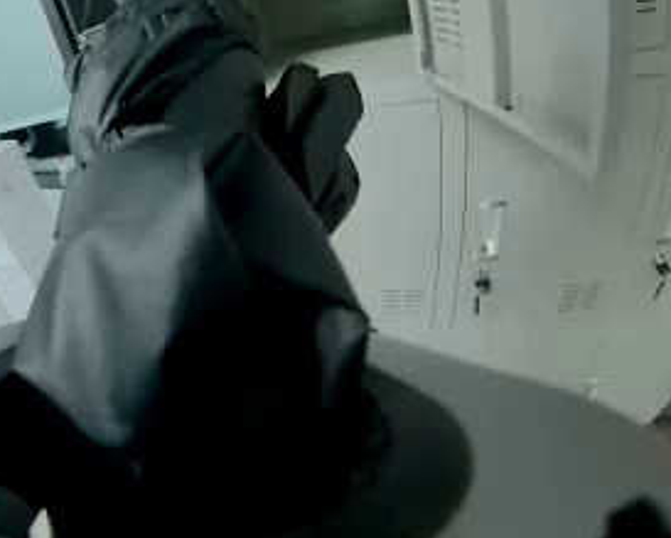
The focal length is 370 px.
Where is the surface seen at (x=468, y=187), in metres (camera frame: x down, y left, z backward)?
(-0.097, -0.179, -0.521)

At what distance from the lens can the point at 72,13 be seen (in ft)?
3.046

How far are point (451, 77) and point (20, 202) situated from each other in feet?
4.485

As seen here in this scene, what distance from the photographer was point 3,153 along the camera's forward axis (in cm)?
89.1

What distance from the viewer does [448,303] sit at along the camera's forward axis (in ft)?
2.233

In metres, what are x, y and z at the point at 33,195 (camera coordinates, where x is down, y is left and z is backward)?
(-0.200, 1.080, -1.048)

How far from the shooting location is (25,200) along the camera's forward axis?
1018 millimetres

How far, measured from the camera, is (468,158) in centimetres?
49.2

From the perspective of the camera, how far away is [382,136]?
0.478 m

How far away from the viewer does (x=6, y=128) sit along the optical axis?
1.386 metres

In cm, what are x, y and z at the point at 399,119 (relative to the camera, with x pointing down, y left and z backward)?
(-17.7, -8.7, -46.0)

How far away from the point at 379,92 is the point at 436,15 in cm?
11.1

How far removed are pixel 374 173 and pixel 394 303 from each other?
0.261 m

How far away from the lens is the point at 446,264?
619mm

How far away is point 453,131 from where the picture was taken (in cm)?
46.6

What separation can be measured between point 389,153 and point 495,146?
0.431 ft

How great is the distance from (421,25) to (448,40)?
0.037 metres
